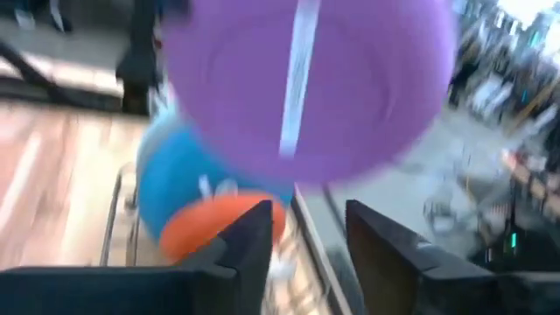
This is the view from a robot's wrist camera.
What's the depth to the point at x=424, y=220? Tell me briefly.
About 2.40 m from the camera.
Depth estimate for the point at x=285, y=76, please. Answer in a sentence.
That's 0.17 m.
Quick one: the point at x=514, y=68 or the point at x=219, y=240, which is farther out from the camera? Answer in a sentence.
The point at x=514, y=68 is more distant.
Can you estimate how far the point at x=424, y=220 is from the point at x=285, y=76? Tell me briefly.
Roughly 2.60 m.
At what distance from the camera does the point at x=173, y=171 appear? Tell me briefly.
Estimated at 0.40 m.
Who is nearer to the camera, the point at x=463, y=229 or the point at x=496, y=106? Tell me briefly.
the point at x=463, y=229
